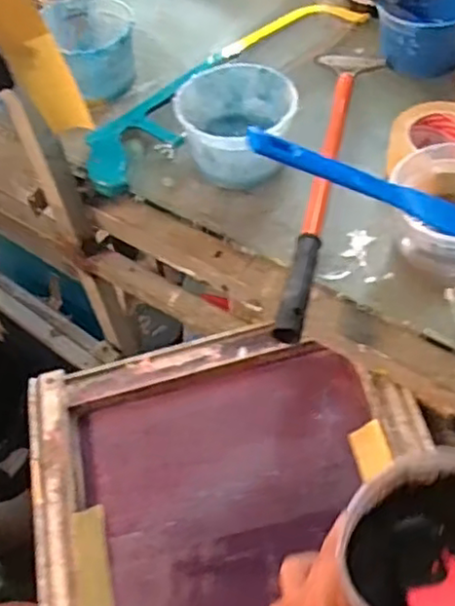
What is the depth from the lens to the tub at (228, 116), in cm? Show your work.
Opposite edges: (172, 107), (299, 107)
Actual size across the view ≈ 14.2 cm
Apparent size = 299 - 172 = 127 px
Focal length ≈ 670 px
Depth = focal length × actual size / apparent size = 670 × 14.2 / 127 = 74.9 cm
